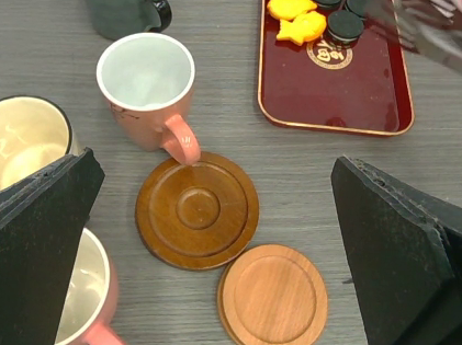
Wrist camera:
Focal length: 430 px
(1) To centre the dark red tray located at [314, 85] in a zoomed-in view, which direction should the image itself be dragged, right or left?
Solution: left
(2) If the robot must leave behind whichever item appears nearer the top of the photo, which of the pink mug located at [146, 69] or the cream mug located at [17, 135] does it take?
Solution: the cream mug
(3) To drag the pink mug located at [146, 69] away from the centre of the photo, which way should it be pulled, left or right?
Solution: left
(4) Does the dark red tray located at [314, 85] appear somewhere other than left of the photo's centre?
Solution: yes
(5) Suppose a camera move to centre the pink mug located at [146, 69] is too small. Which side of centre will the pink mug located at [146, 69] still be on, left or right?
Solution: left
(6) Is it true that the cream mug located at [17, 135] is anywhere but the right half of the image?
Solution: yes
